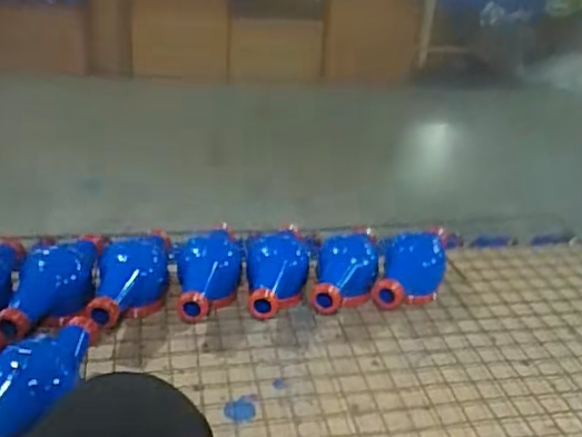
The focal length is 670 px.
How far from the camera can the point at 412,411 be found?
2.635 ft

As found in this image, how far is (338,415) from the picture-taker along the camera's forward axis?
0.80 m

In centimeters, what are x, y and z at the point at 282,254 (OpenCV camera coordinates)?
(-1.3, 5.1, 96.4)

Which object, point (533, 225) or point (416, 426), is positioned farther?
point (533, 225)

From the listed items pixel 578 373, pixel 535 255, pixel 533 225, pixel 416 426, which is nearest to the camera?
pixel 416 426

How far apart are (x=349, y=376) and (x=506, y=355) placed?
8.82 inches

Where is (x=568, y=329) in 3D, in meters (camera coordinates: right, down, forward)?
(0.402, 0.162, 0.963)

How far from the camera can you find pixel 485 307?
1002mm

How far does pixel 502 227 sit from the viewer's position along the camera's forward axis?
4.353 feet

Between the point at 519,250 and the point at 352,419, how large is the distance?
0.53m

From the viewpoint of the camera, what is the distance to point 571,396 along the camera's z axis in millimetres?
837

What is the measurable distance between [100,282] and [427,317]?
1.535 ft

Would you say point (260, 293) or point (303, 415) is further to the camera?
point (260, 293)

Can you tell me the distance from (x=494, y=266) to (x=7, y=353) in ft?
2.44

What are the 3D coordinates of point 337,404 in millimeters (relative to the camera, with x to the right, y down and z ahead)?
(57, 225, 813)

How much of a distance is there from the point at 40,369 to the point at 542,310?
2.320 feet

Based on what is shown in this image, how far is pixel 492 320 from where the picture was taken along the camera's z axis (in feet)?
3.19

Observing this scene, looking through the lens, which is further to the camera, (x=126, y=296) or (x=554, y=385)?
(x=126, y=296)

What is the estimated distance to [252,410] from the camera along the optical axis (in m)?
0.80

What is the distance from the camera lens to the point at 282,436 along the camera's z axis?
75.9 cm

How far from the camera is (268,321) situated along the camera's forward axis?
3.108ft

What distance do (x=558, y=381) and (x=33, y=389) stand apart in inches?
25.04

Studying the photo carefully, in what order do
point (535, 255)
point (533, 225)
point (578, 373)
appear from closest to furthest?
point (578, 373) < point (535, 255) < point (533, 225)
